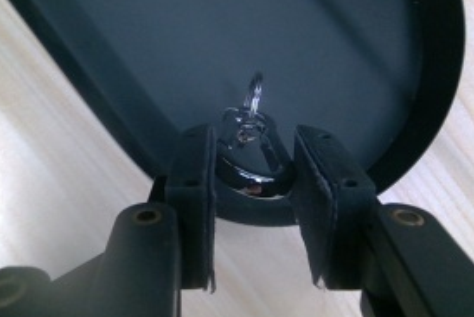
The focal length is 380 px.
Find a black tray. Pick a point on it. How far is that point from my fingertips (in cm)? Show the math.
Where the fingertips would meet: pixel (250, 156), depth: about 11.2 cm
Black tray: pixel (163, 9), depth: about 17.7 cm
Forward = object depth - fingertip depth = 17.7 - 11.2 = 6.5 cm
Right of the fingertips: about -3.6 cm
Down from the fingertips: about -6.6 cm
Total distance = sqrt(forward^2 + right^2 + down^2) = sqrt(6.5^2 + (-3.6)^2 + (-6.6)^2) = 9.9 cm
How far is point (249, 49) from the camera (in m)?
0.179
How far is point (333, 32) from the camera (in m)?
0.179
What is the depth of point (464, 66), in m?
0.185
